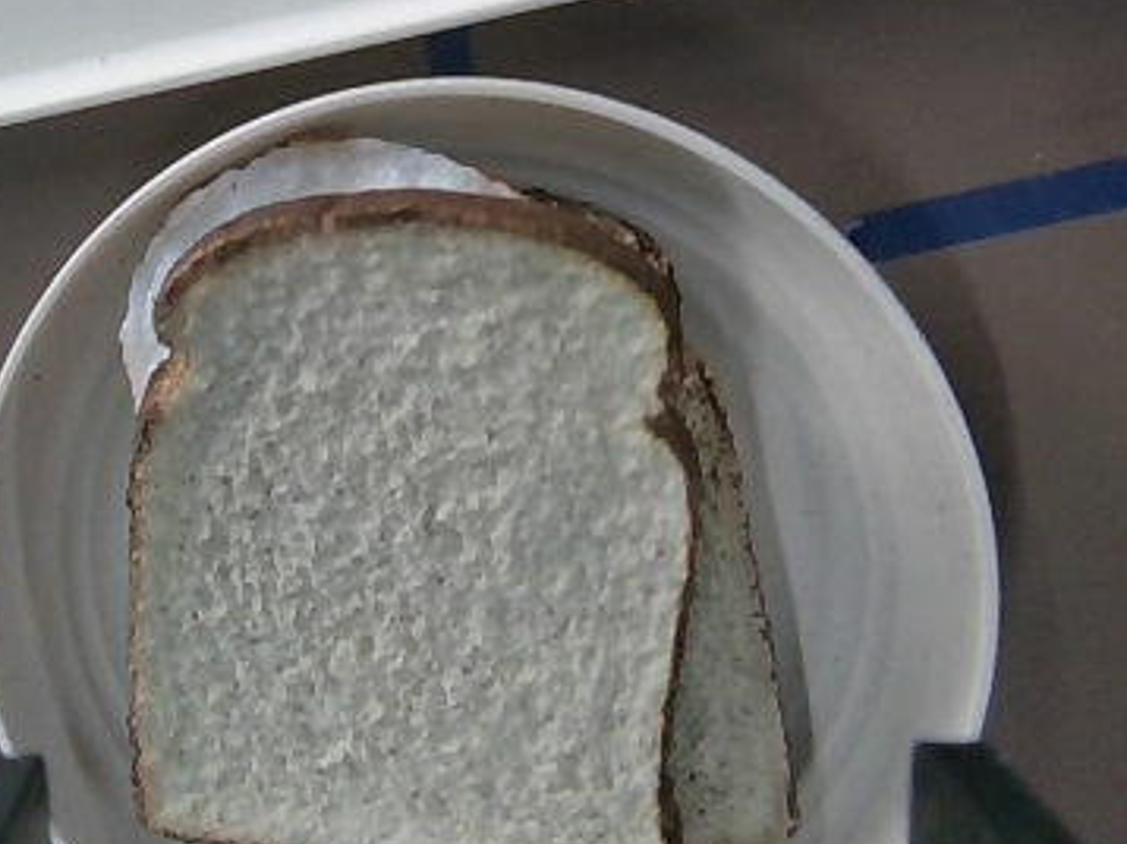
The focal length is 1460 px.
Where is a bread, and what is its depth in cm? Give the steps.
Position in the image: (413, 477)
Edge pixels: (134, 522), (690, 553)
Size in pixels = √((690 - 134)² + (553 - 522)²) = 557 px
True size ≈ 10.1 cm
Distance = focal length × true size / size in pixels = 1460 × 10.1 / 557 = 26.5 cm
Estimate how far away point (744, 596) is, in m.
0.28
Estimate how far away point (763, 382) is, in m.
0.28
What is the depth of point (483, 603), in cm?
26.7
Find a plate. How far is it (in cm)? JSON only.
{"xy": [854, 445], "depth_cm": 27.8}
